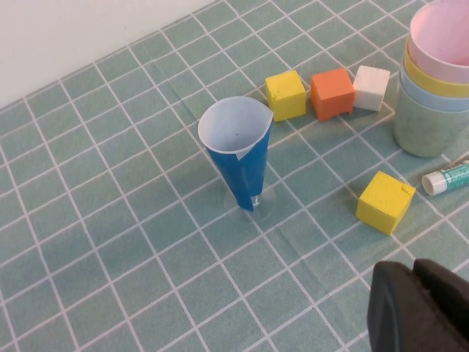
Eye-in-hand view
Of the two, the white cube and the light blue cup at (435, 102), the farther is the white cube.
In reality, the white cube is 3.3 cm wide.
